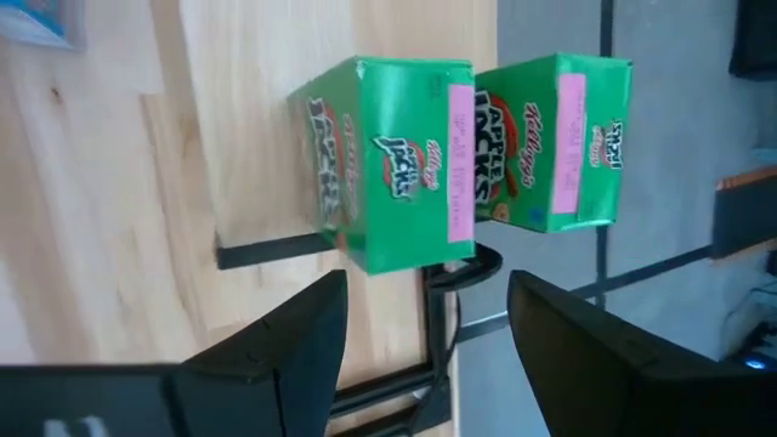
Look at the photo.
- Quick one: lateral offset from the jaws to the green cereal box at (551, 101) (mm)? Leave out the unit. Positive means right.
= 51
- Operator here: in the gripper camera, should I jog up or down to aim at the green cereal box at (551, 101)?
= up
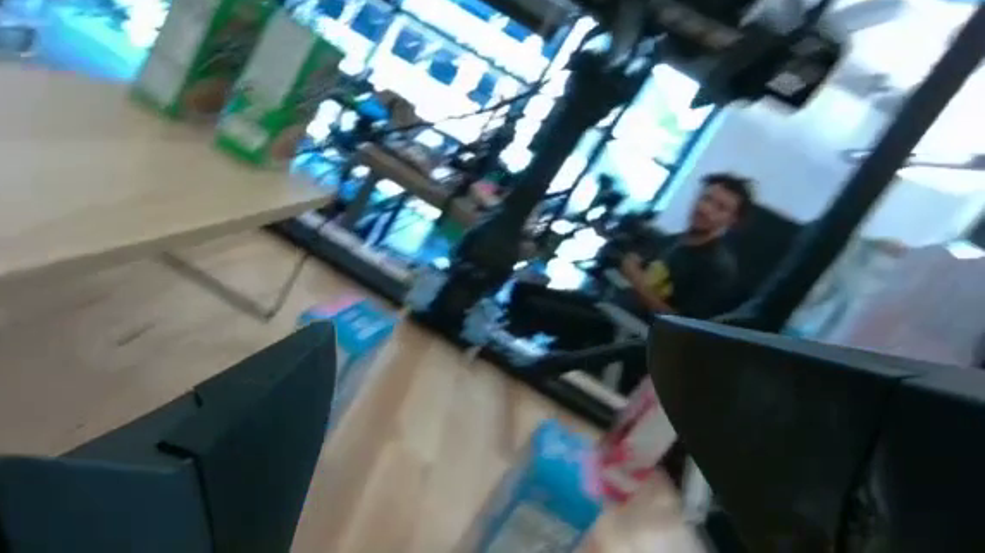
- Quick one: lateral offset from the jaws to the green cereal box at (290, 73) (mm)? Leave out the unit. Positive means right.
= -127
- Operator here: in the gripper camera, should I jog up or down to aim at the green cereal box at (290, 73)?
= up
